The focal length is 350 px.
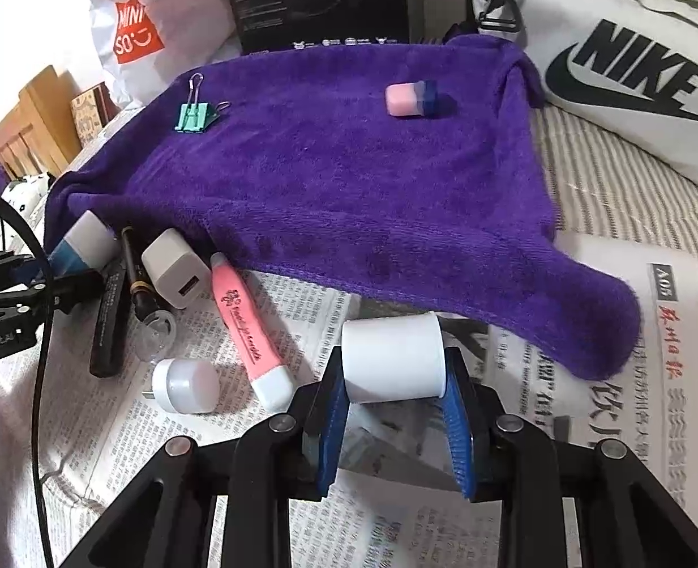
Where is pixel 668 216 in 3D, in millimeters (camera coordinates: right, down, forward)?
(191, -40, 141)

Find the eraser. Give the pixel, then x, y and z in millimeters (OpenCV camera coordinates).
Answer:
(410, 98), at (38, -123, 205)

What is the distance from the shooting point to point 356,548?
0.308 ft

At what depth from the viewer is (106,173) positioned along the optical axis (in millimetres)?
236

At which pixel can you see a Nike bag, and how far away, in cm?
(644, 53), 11.9 cm

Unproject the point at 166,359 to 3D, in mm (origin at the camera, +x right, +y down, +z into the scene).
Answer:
(-76, 31, 128)

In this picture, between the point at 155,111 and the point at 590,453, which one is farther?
the point at 155,111

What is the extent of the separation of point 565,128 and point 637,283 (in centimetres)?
14.1

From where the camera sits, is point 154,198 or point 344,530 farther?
point 154,198

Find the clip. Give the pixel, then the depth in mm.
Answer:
[195, 117], 262 mm

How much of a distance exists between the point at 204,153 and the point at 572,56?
0.28 metres

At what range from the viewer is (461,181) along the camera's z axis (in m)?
0.17

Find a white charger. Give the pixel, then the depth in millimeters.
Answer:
(177, 277), 155 millimeters

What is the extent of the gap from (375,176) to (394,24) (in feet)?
0.73

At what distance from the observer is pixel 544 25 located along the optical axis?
161mm

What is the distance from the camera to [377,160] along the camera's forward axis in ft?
0.64

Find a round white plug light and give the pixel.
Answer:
(185, 385)

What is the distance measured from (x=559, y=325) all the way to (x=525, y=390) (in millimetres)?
29

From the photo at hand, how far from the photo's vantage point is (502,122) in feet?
0.56

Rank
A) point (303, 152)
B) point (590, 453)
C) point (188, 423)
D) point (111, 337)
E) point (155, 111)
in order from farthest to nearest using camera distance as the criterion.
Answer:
point (155, 111), point (303, 152), point (111, 337), point (188, 423), point (590, 453)

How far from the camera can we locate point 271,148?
224 millimetres

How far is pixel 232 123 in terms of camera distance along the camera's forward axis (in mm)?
262

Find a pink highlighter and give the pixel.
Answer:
(251, 331)
